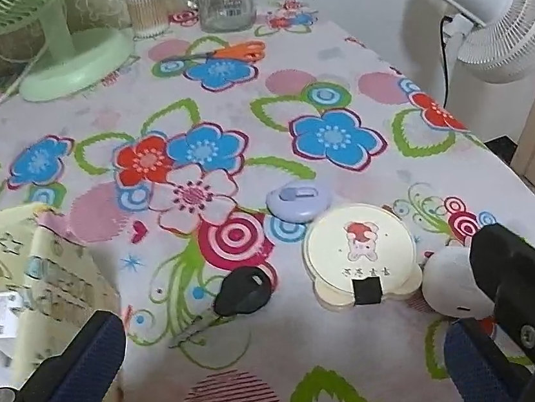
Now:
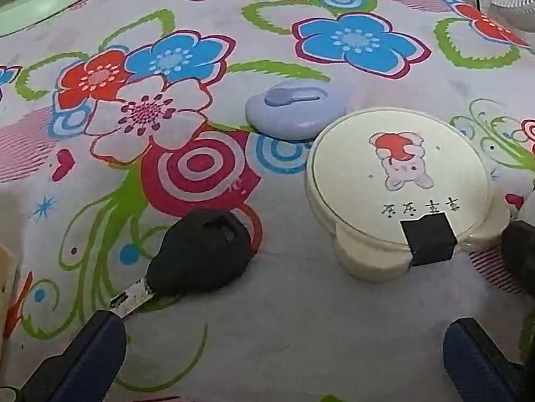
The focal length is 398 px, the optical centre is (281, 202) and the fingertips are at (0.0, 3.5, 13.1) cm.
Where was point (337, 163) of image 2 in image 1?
[322, 241]
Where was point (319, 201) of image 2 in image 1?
[308, 264]
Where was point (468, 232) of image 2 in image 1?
[392, 290]
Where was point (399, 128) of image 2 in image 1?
[363, 219]
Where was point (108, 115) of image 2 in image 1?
[164, 195]
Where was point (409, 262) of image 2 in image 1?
[353, 302]
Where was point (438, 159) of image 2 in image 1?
[384, 241]
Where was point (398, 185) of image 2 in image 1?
[355, 257]
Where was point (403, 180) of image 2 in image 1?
[359, 254]
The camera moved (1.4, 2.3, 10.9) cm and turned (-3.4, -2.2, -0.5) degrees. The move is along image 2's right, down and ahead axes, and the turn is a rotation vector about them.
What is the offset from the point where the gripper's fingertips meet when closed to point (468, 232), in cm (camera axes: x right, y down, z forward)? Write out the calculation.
Same point in image 1: (392, 290)
Lens distortion: too large to triangulate
Depth ≈ 12.9 cm
Right of the camera ≈ 6.6 cm
Down from the camera ≈ 1.1 cm
Offset = (right, down, depth) - fingertips = (6.6, 1.1, 12.9) - (0.0, 3.5, 13.1) = (6.6, -2.4, -0.2) cm
Between the fingers? no
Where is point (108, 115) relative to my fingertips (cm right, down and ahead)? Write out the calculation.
Same point in image 1: (164, 195)
Lens distortion: too large to triangulate
Depth ≈ 19.9 cm
Right of the camera ≈ -9.5 cm
Down from the camera ≈ -4.8 cm
Offset = (right, down, depth) - fingertips = (-9.5, -4.8, 19.9) - (0.0, 3.5, 13.1) = (-9.5, -8.3, 6.8) cm
Between the fingers? no
